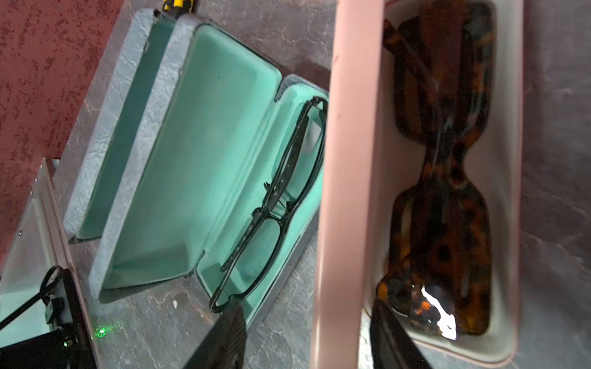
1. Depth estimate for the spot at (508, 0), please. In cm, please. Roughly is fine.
Roughly 12 centimeters from the viewpoint.
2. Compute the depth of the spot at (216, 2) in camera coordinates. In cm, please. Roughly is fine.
I'd estimate 24 centimeters.
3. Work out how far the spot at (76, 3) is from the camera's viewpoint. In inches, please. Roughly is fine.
Somewhere near 15 inches.
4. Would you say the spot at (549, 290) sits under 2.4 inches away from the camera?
no
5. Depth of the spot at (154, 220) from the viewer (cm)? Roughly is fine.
It's about 17 centimeters away.
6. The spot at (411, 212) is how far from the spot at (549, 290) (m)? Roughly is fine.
Straight line: 0.06 meters.
